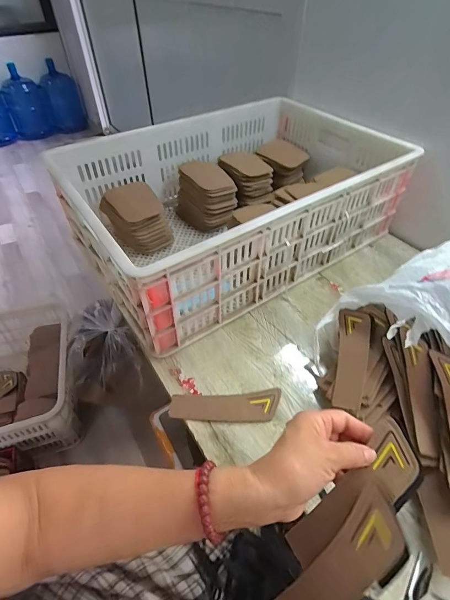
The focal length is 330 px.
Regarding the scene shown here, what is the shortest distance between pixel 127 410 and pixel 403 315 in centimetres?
75.9

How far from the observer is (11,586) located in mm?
267

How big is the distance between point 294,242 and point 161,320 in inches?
10.22

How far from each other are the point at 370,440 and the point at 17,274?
5.746 feet

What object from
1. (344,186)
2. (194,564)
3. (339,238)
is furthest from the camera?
(339,238)

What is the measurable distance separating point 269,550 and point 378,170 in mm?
582

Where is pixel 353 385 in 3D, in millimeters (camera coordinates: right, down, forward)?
(168, 112, 438)

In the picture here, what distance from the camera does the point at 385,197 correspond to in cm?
66.6

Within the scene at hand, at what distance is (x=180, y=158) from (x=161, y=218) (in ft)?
0.738

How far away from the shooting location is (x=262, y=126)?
89.0 cm

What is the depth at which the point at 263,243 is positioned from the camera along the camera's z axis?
20.10 inches

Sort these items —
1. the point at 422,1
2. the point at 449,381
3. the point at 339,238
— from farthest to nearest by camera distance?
the point at 422,1 > the point at 339,238 > the point at 449,381

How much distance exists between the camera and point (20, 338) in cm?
121.0

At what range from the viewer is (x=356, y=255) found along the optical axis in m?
0.719

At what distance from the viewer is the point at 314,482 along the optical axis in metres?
0.266

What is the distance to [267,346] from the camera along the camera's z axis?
0.552m

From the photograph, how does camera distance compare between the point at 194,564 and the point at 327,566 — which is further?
the point at 194,564

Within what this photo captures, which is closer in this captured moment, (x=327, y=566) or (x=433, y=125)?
(x=327, y=566)

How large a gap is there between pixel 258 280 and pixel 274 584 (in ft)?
1.290

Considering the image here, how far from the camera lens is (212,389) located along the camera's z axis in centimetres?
49.4

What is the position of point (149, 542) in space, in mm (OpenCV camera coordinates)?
(-61, 197, 270)

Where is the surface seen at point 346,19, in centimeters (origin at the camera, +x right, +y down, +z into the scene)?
(30.3, -70.2, 83.3)

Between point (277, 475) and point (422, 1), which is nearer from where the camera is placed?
point (277, 475)
